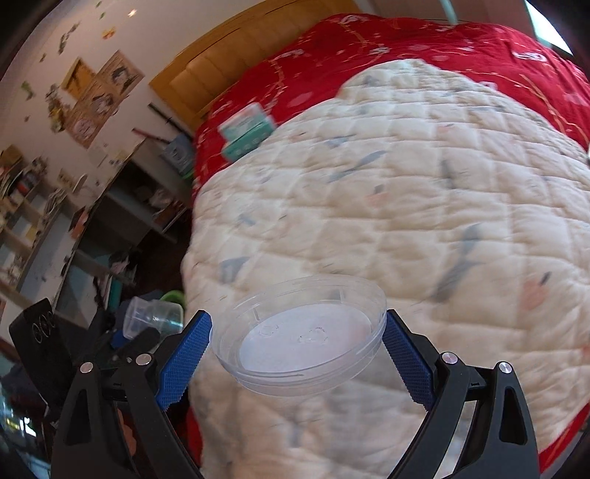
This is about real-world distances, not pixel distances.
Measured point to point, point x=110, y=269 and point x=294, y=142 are 2.15 m apart.
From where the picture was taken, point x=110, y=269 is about 1.63 m away.
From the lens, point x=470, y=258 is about 0.15 m away.
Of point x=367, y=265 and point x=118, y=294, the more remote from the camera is point x=118, y=294.
